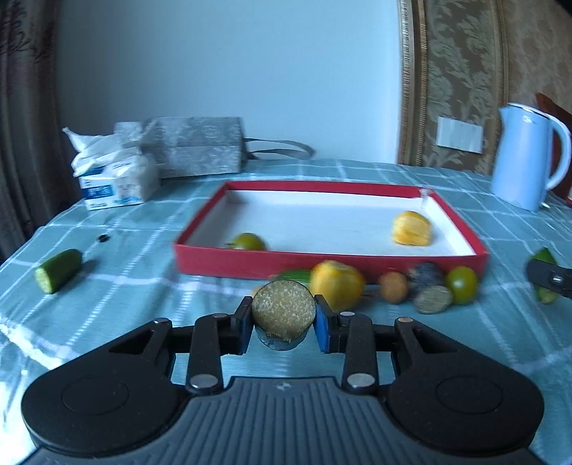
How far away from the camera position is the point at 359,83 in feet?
2.18

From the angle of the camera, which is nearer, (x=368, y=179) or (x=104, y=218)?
(x=104, y=218)

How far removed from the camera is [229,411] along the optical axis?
4.9 cm

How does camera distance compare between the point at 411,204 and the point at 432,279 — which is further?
the point at 411,204

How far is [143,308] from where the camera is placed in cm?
20.4

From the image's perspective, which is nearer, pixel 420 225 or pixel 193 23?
pixel 420 225

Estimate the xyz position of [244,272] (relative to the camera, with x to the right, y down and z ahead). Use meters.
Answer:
(-0.035, 0.030, 0.237)

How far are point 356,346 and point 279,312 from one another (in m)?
0.05

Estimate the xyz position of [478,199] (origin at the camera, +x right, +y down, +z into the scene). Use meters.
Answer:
(0.392, -0.078, 0.427)

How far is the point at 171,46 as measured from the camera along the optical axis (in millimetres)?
623

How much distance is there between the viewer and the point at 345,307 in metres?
0.20

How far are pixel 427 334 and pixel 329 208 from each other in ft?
0.99

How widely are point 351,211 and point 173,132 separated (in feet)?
1.26

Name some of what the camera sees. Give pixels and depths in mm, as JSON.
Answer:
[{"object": "red tray", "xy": [250, 263], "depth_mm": 230}, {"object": "counter", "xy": [483, 343], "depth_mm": 157}, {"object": "cut brown fruit", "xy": [283, 310], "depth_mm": 123}, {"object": "yellow fruit", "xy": [338, 284], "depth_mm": 186}]

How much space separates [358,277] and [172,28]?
89.0 centimetres

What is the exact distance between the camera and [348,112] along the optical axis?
71.0 cm

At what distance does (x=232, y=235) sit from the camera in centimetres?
31.2

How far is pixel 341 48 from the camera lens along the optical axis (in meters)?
0.61
